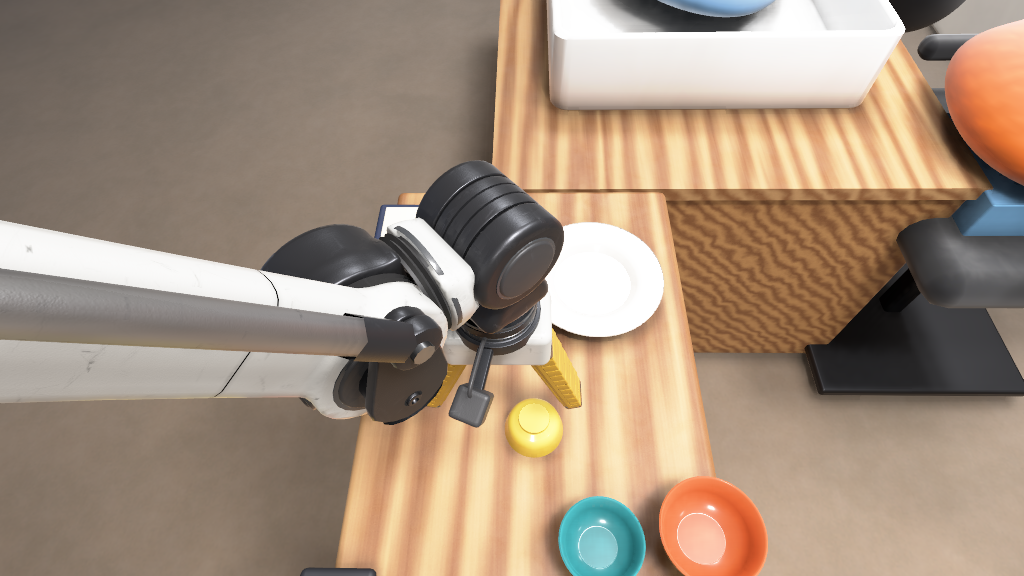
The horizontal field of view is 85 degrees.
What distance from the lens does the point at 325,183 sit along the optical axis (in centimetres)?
193.1

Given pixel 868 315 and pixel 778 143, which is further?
pixel 868 315

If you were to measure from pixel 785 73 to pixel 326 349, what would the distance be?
1.10m

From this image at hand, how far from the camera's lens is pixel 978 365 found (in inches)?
56.84

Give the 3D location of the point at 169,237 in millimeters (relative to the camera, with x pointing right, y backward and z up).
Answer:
(-1107, -1811, 163)

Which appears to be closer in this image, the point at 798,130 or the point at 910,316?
the point at 798,130

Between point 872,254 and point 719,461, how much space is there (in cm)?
59.2

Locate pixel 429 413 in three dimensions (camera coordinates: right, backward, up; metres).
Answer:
(-0.095, -0.646, -0.145)

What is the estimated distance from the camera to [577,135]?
1.08 m

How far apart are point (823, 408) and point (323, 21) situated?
2443mm

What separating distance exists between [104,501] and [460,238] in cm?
150.9

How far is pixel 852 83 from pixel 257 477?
1.56m

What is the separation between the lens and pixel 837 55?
1003 mm

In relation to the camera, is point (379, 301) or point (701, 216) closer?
point (379, 301)

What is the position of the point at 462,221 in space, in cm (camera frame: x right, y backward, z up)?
(-2.9, -32.5, 3.9)

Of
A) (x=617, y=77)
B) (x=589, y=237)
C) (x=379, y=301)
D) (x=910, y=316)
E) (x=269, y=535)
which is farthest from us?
(x=910, y=316)

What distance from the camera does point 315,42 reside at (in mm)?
2392

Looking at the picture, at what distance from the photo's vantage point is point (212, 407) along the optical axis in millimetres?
1485

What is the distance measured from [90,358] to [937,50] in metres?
1.57

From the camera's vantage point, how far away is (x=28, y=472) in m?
1.40

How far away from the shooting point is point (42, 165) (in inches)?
79.03

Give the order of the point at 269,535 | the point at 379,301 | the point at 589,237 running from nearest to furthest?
the point at 379,301
the point at 589,237
the point at 269,535

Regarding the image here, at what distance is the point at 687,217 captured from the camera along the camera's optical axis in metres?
1.07
